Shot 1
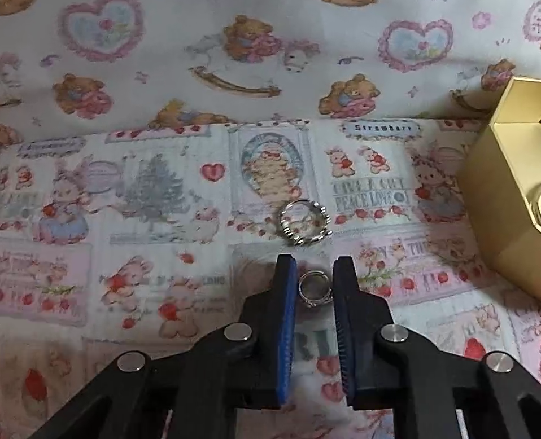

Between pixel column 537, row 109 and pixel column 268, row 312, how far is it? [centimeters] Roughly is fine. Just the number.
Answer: 20
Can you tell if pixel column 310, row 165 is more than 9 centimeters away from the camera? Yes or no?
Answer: yes
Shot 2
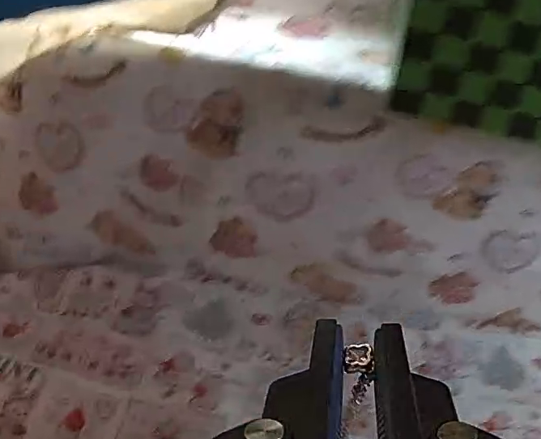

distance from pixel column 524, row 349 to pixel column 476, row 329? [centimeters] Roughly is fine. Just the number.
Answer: 3
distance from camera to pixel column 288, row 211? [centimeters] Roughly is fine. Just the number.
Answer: 27
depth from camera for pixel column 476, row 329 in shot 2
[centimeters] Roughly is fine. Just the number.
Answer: 29
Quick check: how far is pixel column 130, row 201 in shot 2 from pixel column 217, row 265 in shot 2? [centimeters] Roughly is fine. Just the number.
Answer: 7
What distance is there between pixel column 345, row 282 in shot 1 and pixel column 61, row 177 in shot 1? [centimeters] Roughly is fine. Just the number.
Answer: 14
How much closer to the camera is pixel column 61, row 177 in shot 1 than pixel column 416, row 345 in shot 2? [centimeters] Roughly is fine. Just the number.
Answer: 13
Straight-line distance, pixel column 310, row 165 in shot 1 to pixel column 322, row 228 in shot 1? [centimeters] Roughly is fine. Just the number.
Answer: 3
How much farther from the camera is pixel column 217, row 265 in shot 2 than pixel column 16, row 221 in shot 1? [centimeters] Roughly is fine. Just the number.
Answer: 17
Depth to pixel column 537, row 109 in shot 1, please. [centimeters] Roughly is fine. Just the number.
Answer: 16
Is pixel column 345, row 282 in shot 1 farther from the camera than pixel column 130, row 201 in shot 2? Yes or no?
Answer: no
